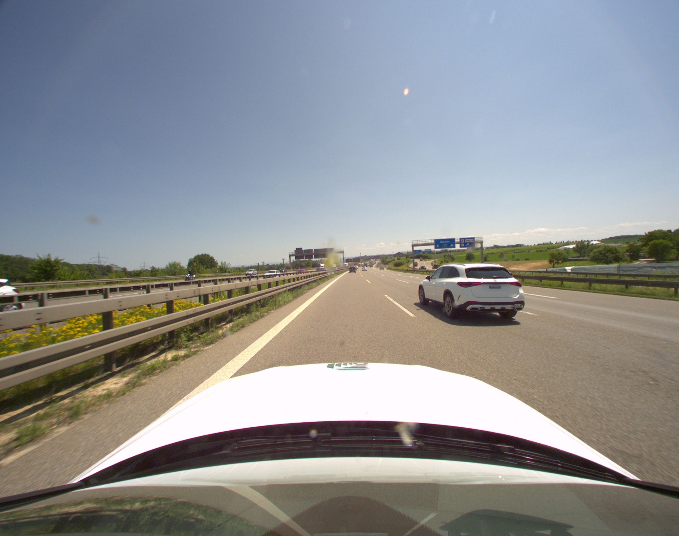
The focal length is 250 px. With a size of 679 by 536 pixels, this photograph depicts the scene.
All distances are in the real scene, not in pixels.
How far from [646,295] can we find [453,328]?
12.8 metres

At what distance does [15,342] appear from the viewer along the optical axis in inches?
173

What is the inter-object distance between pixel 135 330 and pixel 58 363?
1046mm

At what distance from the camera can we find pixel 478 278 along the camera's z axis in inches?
240

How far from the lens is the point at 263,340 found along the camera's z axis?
5.52 metres

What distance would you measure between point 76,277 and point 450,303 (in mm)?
42139

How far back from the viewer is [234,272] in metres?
67.4

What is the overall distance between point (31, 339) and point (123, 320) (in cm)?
141

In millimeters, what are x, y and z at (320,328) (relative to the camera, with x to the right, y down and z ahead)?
(-613, 1565, 6507)

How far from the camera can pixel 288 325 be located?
6890mm

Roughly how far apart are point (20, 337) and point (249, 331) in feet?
11.8

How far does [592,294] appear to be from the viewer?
523 inches

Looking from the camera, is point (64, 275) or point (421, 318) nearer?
point (421, 318)

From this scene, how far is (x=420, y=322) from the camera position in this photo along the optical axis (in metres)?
7.22

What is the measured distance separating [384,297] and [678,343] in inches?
363

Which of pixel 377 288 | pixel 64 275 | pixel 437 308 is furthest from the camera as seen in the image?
pixel 64 275

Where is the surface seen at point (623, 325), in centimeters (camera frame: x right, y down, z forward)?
(701, 147, 638)

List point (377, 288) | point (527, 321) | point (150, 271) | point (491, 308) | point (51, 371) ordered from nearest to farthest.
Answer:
point (51, 371)
point (491, 308)
point (527, 321)
point (377, 288)
point (150, 271)

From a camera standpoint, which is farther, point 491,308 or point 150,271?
point 150,271

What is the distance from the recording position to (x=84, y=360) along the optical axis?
3.10 metres

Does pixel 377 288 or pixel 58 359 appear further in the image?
pixel 377 288

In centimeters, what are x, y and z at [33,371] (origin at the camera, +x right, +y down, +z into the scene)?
(-326, 109, 266)

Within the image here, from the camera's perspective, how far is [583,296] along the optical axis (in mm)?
12498
